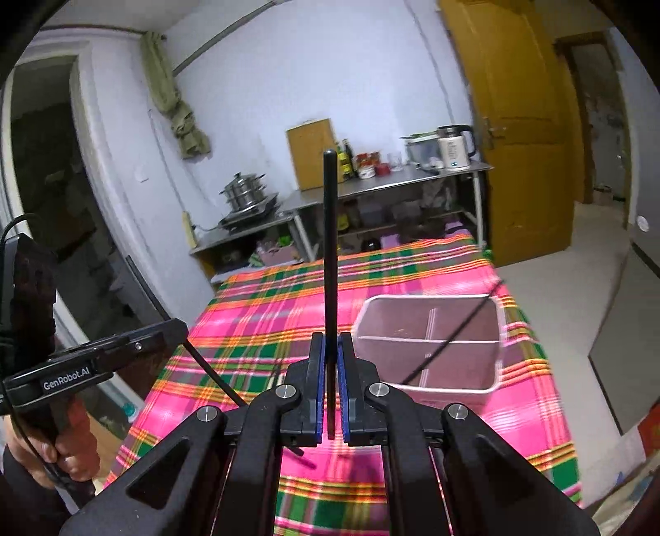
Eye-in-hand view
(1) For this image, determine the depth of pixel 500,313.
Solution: Pixel 500,313 sits about 0.200 m away.
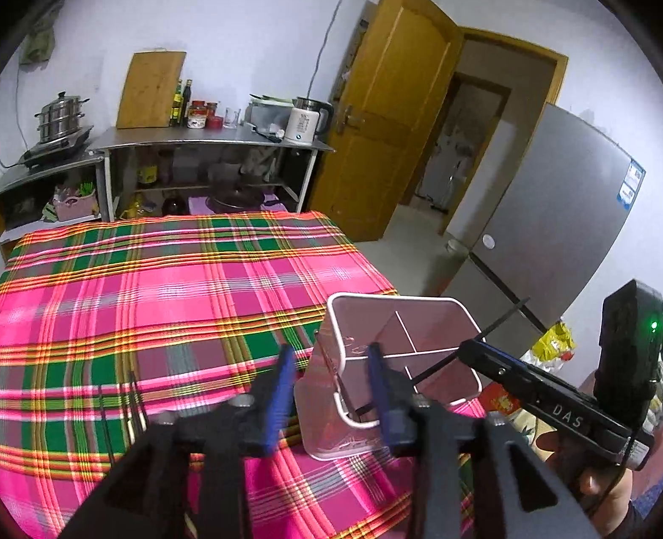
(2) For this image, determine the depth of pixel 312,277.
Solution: Pixel 312,277 sits about 0.420 m away.
